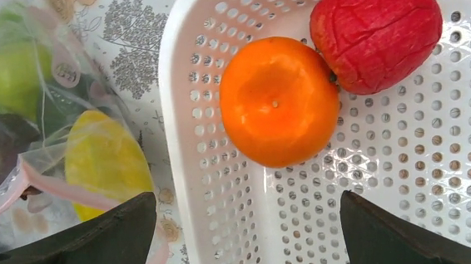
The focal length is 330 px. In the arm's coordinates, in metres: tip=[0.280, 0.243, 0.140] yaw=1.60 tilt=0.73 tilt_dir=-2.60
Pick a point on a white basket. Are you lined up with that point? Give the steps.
White basket: pixel (427, 146)
Spot straight below the gripper: (291, 164)
Error right in the image ≈ 0.080 m
Error up in the image ≈ 0.008 m
Image right, in the arm's axes = (cos(yaw), sin(yaw)) = (cos(1.60), sin(1.60)) = (-0.029, 1.000)
Image up, in the arm's axes = (-sin(yaw), cos(yaw)) = (-1.000, -0.029)
Move = error right * image right + error up * image up = 0.080 * (-0.029, 1.000) + 0.008 * (-1.000, -0.029) = (-0.010, 0.080) m
New position = tip + move = (0.280, 0.243) + (-0.010, 0.080) = (0.270, 0.323) m
Distance to move = sqrt((-0.010)^2 + 0.080^2) = 0.081 m
Lined up (within 0.02 m)? 0.081 >= 0.02, so no
